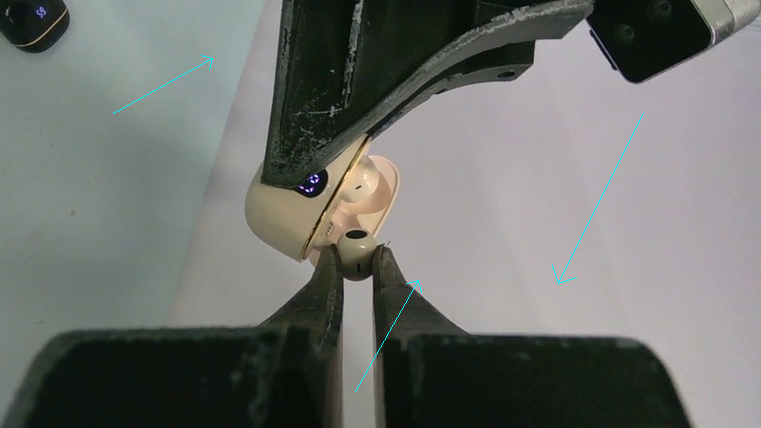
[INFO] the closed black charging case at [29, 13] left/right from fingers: left: 24 cm
